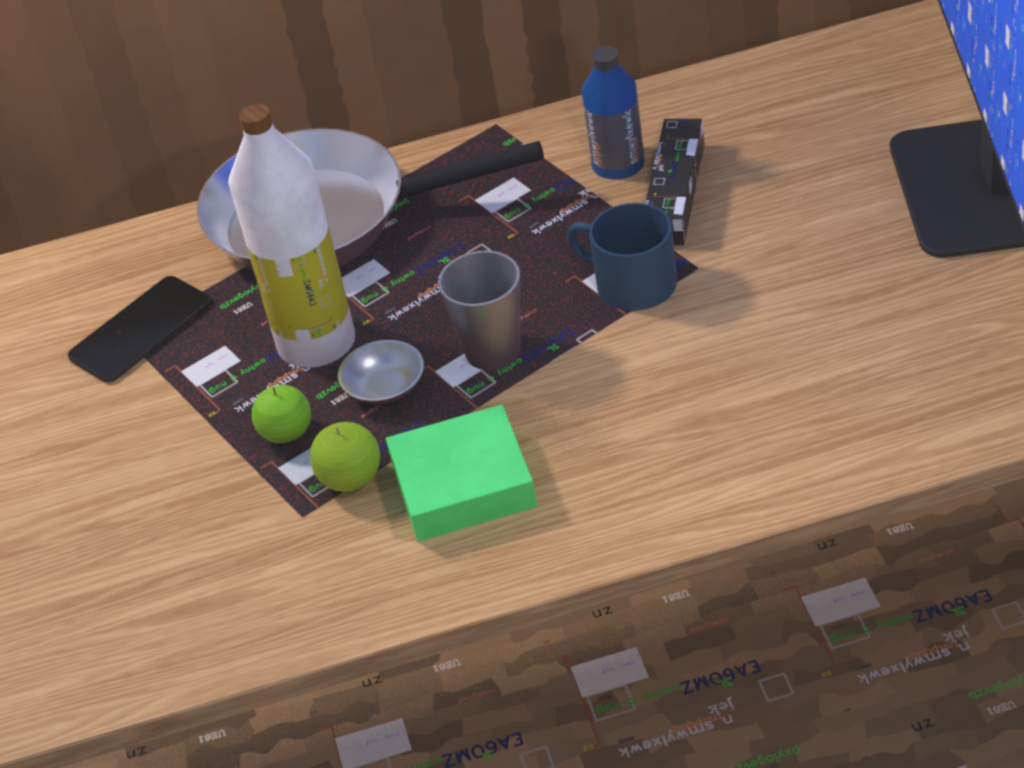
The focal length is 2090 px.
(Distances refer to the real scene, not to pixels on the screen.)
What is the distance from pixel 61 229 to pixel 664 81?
0.83 metres

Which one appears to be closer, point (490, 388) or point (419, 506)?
point (419, 506)

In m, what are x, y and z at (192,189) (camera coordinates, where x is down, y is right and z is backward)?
(-0.259, -0.425, -2.773)

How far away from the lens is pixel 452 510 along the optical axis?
204.2 centimetres

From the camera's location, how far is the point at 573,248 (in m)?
2.29

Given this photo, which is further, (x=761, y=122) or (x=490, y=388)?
(x=761, y=122)

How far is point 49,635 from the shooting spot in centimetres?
203.6

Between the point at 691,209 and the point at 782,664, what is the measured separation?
0.70 meters

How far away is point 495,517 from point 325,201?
0.56m

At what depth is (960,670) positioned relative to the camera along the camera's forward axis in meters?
2.71

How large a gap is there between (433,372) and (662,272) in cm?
26.7

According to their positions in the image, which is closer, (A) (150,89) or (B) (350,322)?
(B) (350,322)

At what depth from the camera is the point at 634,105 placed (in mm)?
2367

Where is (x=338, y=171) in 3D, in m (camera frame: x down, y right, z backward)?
(-0.254, -0.208, -2.496)

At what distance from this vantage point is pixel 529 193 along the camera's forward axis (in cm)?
242.5

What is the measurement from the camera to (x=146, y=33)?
260.0 centimetres

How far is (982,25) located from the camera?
2167 millimetres
